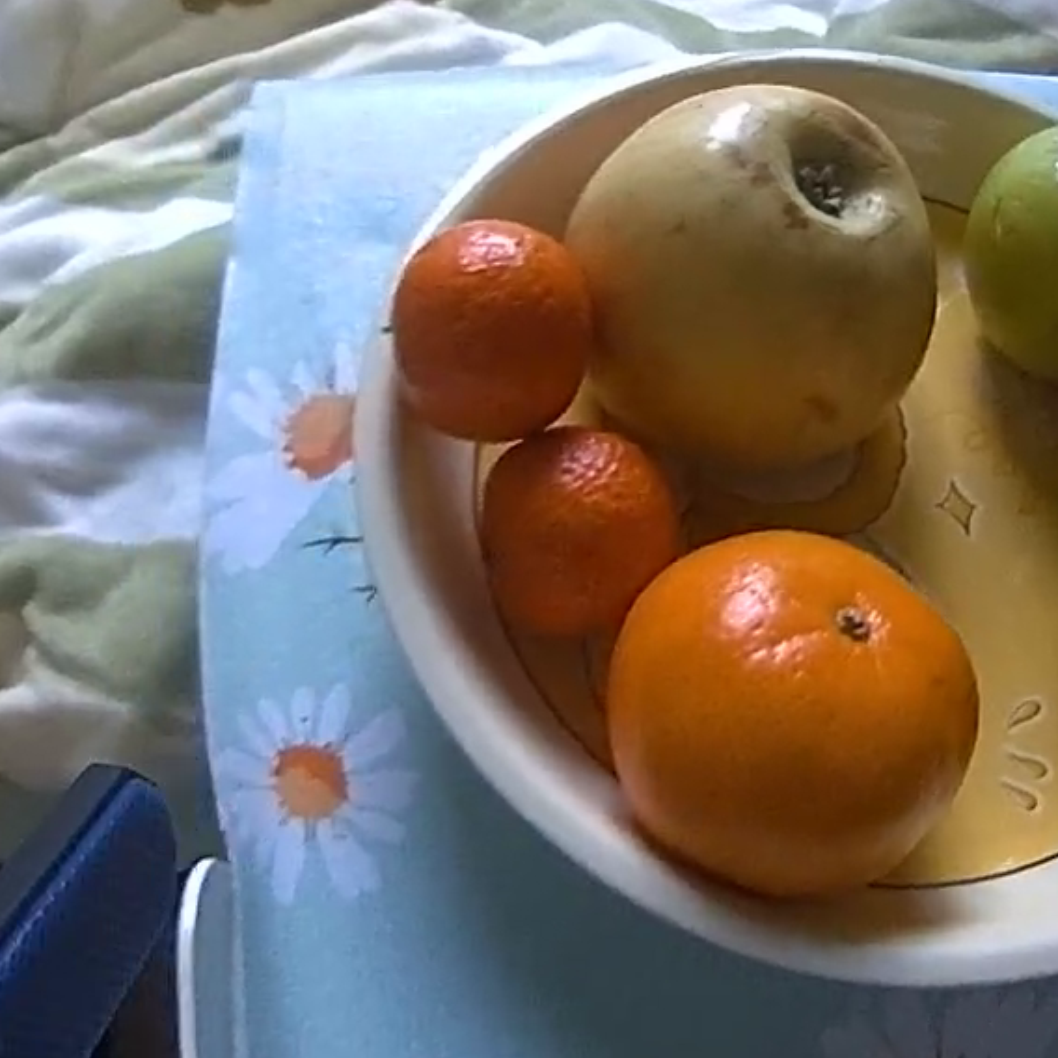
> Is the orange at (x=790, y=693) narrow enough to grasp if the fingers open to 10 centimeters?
Yep
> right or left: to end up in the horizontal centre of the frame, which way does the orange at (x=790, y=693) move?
left
